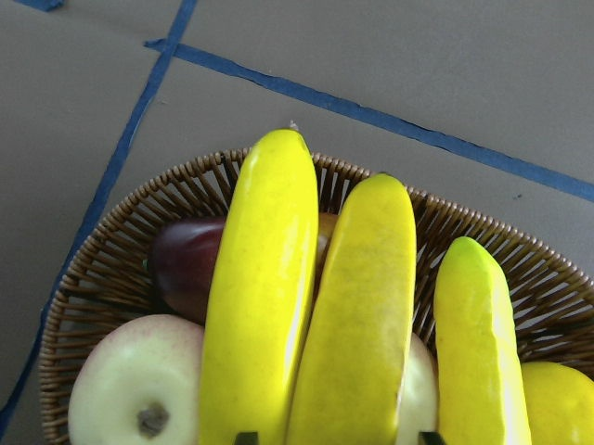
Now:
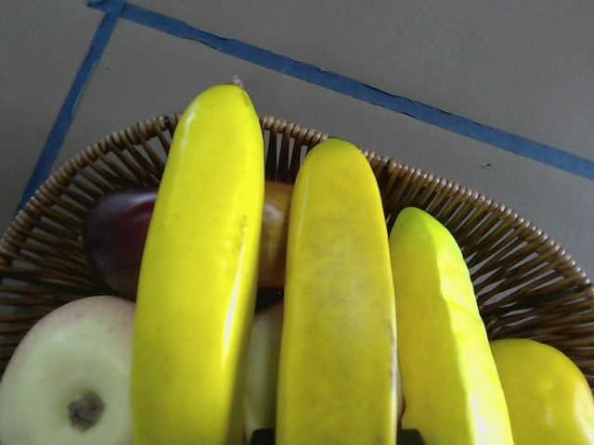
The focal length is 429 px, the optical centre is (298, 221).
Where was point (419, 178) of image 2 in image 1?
[455, 211]
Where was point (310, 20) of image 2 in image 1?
[350, 59]
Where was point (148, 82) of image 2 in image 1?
[200, 115]
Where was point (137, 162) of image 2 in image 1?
[193, 192]
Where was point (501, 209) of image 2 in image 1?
[533, 241]
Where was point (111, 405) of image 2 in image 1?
[175, 415]
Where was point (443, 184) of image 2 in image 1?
[477, 217]
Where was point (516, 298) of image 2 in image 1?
[546, 324]
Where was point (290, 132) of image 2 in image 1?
[334, 167]
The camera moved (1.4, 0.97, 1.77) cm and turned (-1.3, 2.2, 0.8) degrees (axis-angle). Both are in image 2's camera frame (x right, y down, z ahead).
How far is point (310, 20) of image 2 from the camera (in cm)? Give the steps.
Match in image 1: (350, 59)
Lens distortion: small
Corrected for the turn = (350, 59) rotated by (1.3, -2.2, -0.8) degrees = (331, 48)
Disparity in y = 48 - 20 = 28 px
Pixels from centre = 48 - 221 = -173 px
Depth = (focal length * move down - pixels from centre * move ahead) / disparity = (429 * 0.97 - (-173) * 1.77) / 28 = (416.13 - (-306.21)) / 28 = 722.34 / 28 = 25.8 cm
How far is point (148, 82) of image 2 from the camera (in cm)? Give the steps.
Match in image 1: (200, 115)
Lens distortion: small
Corrected for the turn = (200, 115) rotated by (1.3, -2.2, -0.8) degrees = (180, 105)
Disparity in x = 180 - 148 = 32 px
Pixels from centre = 180 - 298 = -118 px
Depth = (focal length * move right - pixels from centre * move ahead) / disparity = (429 * 1.4 - (-118) * 1.77) / 32 = (600.6 - (-208.86)) / 32 = 809.46 / 32 = 25.3 cm
